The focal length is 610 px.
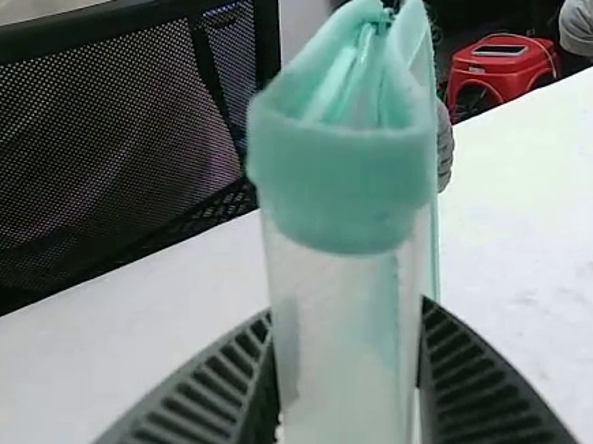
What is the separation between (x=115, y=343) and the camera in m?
0.410

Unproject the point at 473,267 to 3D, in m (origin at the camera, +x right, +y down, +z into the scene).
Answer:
(0.125, 0.032, 0.428)

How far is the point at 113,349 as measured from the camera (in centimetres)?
40.6

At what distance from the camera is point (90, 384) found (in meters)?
0.383

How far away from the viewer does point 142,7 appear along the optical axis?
616mm

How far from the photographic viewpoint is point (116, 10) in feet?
1.977

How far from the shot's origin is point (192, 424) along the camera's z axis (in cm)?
9.7

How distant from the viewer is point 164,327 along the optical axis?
409 mm

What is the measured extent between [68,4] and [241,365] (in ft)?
2.364

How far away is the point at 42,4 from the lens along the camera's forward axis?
71.4cm

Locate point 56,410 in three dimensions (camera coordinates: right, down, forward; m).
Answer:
(-0.138, 0.108, 0.374)

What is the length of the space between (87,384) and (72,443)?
0.140ft

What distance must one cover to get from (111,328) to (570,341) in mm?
290

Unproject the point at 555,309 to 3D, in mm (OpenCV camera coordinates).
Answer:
(158, 54, 369)

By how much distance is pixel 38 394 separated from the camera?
0.392 m
